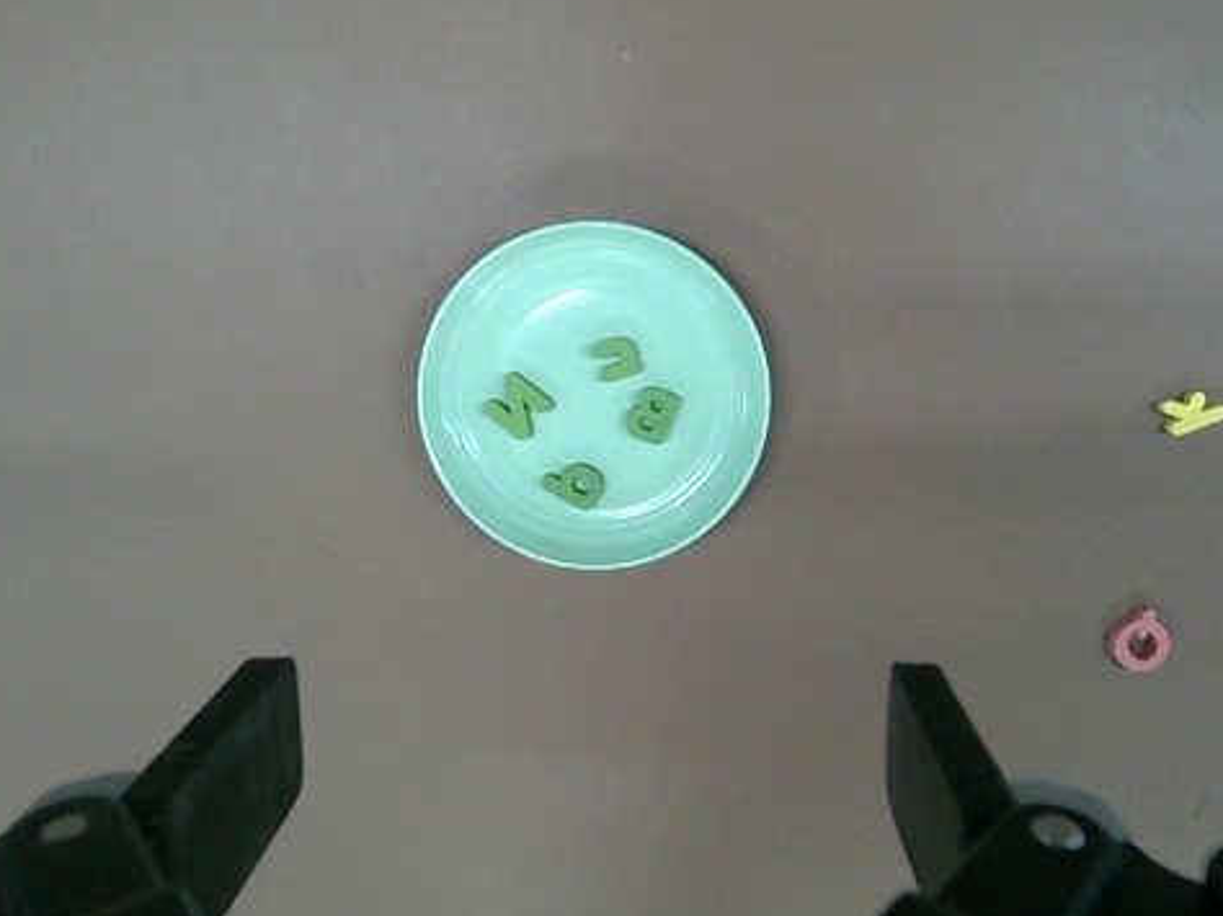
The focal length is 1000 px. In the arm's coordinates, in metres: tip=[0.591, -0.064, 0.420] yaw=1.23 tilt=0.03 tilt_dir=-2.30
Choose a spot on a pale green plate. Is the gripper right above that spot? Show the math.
Pale green plate: pixel (470, 370)
Where the gripper would land: (658, 392)
Offset right in the picture ≈ -0.109 m
Offset up in the picture ≈ 0.015 m
Picture right, in the arm's axes = (cos(yaw), sin(yaw)) = (cos(1.23), sin(1.23)) = (0.334, 0.942)
Picture up, in the arm's axes = (-sin(yaw), cos(yaw)) = (-0.942, 0.334)
Move = offset right × picture right + offset up × picture up = -0.109 × (0.334, 0.942) + 0.015 × (-0.942, 0.334) = (-0.051, -0.098) m
Goal = tip + move = (0.591, -0.064) + (-0.051, -0.098) = (0.540, -0.162) m
Length of the move = √((-0.051)² + (-0.098)²) = 0.110 m
Lined up (within 0.02 m)? 0.110 ≥ 0.02, so no
